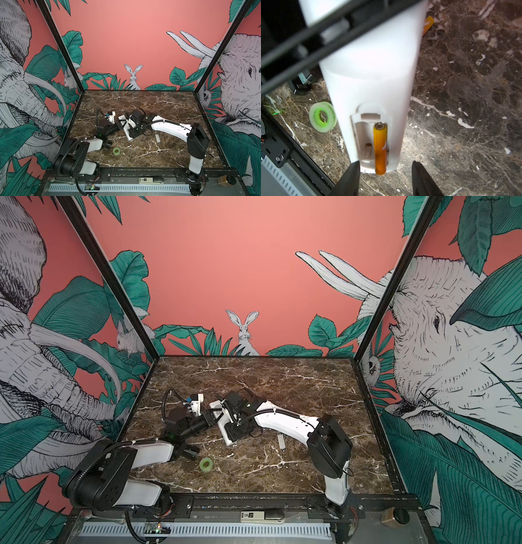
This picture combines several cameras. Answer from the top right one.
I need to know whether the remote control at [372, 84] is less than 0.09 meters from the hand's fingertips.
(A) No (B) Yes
(B) Yes
